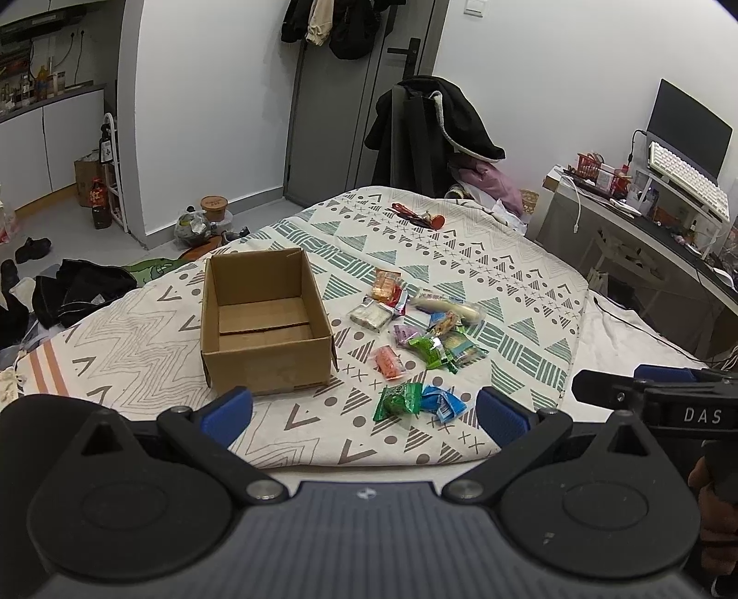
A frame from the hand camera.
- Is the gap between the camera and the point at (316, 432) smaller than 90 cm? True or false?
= true
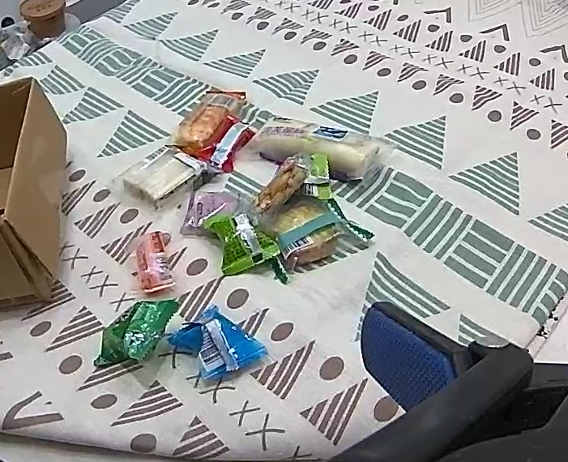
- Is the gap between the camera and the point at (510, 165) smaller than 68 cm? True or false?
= true
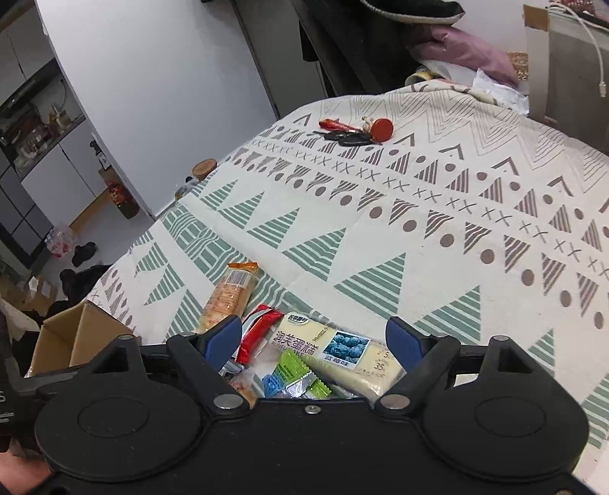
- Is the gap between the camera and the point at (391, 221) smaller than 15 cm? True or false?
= false
